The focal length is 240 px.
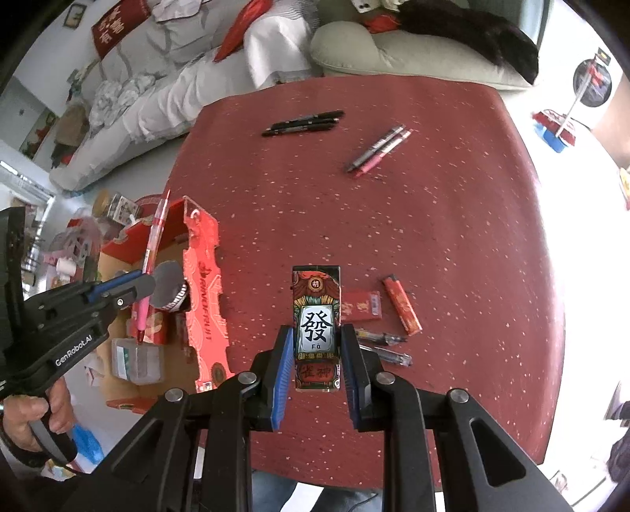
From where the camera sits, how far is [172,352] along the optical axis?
0.332m

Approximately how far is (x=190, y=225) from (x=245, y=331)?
165 millimetres

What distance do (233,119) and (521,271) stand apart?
62.5 centimetres

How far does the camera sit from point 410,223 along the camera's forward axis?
307mm

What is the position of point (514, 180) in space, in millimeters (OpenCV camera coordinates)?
(324, -147, 283)

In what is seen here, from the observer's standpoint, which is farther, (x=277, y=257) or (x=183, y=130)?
(x=183, y=130)

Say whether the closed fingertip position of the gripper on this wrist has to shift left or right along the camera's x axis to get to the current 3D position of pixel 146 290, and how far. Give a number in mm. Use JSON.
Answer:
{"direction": "left", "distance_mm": 140}

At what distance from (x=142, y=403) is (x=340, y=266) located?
396mm

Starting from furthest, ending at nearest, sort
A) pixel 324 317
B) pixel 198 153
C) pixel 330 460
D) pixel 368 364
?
1. pixel 198 153
2. pixel 330 460
3. pixel 324 317
4. pixel 368 364

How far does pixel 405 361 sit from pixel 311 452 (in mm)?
175

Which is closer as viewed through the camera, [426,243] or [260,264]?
[426,243]

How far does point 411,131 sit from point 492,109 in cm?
22.7

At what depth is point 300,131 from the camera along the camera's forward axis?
0.394 m

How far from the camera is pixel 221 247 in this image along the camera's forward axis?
14.36 inches

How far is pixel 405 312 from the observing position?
0.273 m

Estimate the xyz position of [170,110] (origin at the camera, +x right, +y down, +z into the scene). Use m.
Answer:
(-0.772, -0.833, 0.894)

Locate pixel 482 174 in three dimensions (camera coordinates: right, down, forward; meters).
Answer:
(0.263, -0.151, 0.299)

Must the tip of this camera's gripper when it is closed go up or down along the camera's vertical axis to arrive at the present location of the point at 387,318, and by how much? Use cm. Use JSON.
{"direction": "down", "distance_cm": 2.4}

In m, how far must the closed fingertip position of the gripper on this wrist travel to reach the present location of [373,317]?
0.166

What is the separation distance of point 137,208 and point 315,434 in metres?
0.908

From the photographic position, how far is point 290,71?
28.46 inches

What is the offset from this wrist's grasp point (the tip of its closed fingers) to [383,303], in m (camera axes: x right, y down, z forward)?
(0.080, 0.005, 0.160)

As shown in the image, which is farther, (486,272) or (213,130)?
(213,130)

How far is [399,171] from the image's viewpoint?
33.0cm

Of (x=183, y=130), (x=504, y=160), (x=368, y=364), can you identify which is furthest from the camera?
(x=183, y=130)

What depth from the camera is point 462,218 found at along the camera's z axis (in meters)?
0.292

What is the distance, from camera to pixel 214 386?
9.76 inches
